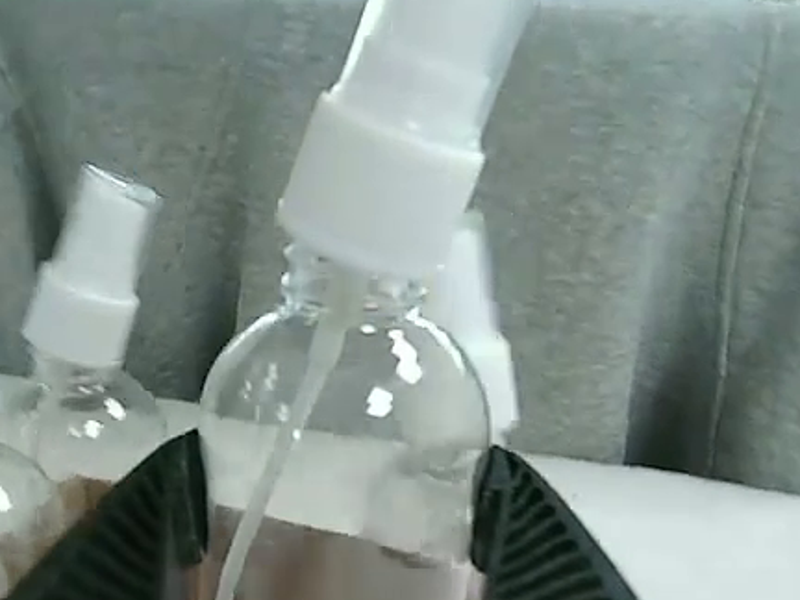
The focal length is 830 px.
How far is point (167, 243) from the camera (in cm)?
37.7
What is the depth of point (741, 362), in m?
0.34
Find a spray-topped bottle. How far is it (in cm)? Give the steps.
Pixel: (87, 421)
Edges: (87, 167), (87, 476)
Size in pixels = 476 − 167 = 309 px
Physical size ≈ 6.9 cm
Depth = focal length × physical size / size in pixels = 830 × 6.9 / 309 = 18.5 cm
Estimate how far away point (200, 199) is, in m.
0.36
